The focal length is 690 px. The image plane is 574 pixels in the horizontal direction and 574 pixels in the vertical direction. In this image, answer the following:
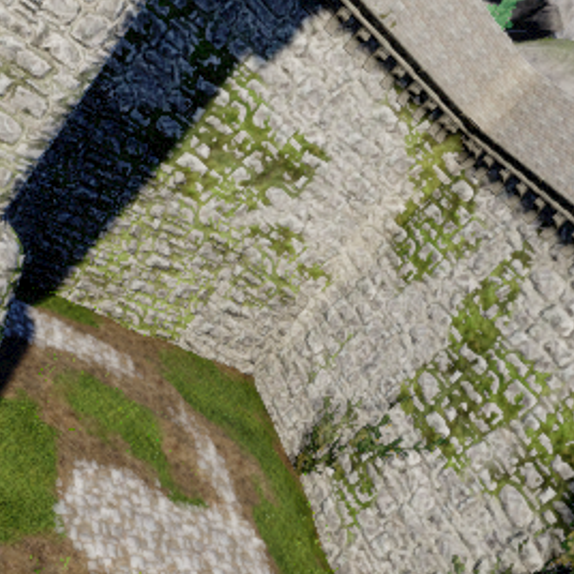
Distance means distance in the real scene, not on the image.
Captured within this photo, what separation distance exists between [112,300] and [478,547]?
14616 millimetres

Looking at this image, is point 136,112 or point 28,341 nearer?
point 28,341

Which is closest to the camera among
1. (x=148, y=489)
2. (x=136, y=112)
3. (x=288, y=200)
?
(x=148, y=489)

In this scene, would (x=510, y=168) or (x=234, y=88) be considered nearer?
(x=234, y=88)

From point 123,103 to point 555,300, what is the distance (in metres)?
14.6

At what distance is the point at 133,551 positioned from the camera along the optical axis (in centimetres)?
1654

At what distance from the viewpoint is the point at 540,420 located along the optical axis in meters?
20.6

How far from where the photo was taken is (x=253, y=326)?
28.1m

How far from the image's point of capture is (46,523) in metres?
15.3

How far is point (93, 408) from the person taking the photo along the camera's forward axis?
1962cm

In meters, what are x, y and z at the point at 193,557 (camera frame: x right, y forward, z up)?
(-2.58, 17.92, -7.46)

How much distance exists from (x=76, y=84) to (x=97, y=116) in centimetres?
923

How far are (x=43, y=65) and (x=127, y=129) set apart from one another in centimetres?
1012

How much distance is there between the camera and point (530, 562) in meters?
19.0

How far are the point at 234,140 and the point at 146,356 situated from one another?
7.97 metres

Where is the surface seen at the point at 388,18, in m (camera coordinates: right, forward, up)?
(3.05, 22.62, 8.16)

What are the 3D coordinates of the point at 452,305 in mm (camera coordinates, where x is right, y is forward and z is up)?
(5715, 24389, -758)

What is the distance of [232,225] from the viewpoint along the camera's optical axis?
2559cm

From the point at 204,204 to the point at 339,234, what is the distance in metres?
5.98

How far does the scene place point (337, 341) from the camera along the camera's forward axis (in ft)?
89.7

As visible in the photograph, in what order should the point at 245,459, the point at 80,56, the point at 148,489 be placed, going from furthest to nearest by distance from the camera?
the point at 245,459 → the point at 148,489 → the point at 80,56

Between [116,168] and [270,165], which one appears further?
[270,165]

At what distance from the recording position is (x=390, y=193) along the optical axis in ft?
90.3
